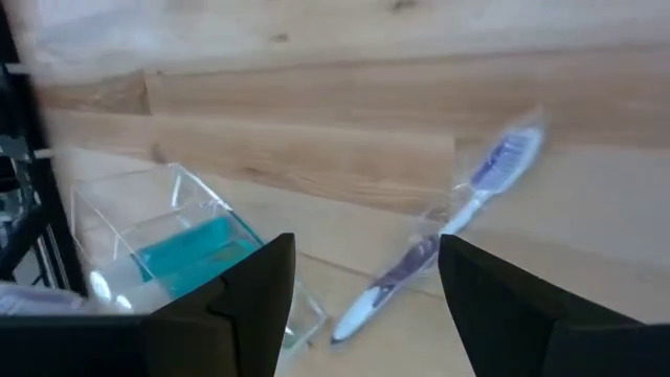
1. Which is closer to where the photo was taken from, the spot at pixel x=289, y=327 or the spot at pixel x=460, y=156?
The spot at pixel x=460, y=156
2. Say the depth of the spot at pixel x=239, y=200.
27.5 centimeters
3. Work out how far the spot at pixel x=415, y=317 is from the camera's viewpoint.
20.3 centimeters
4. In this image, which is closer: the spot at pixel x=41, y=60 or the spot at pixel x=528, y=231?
The spot at pixel x=528, y=231
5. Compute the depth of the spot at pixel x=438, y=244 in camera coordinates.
18.3 centimeters
